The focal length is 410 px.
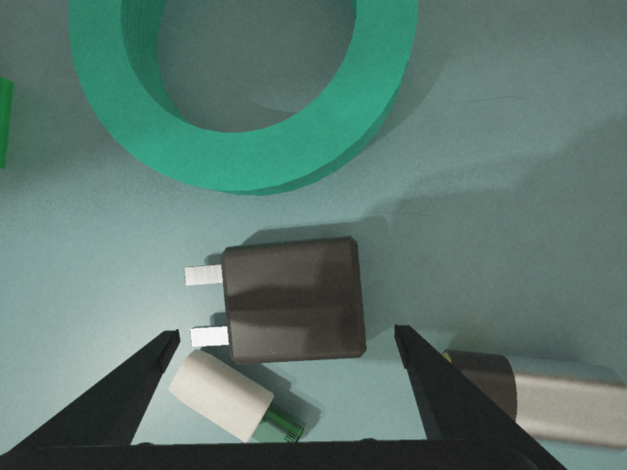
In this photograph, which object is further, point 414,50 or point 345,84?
point 414,50

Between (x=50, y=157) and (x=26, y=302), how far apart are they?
0.194 feet

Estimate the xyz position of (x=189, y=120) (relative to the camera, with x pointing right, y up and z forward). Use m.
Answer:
(-0.047, 0.043, 0.157)

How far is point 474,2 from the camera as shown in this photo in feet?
0.471

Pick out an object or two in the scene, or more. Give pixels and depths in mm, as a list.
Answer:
- plug [286, 301]: 136 mm
- battery [553, 398]: 121 mm

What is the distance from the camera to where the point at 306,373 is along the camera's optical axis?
0.505 feet

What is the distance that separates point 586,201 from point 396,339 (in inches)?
3.26

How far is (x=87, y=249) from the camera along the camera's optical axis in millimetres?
163

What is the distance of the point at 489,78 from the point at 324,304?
97 millimetres

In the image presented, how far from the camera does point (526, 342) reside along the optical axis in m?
0.145

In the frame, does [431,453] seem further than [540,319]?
No

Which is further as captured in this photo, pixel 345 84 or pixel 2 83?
pixel 2 83

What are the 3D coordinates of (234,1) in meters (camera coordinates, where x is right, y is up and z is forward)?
(-0.029, 0.087, 0.153)

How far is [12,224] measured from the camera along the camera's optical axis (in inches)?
6.55

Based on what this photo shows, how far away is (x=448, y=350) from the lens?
0.135 metres

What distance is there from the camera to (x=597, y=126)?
0.140 m

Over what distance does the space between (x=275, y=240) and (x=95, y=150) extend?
80 millimetres

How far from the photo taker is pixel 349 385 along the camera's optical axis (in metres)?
0.152
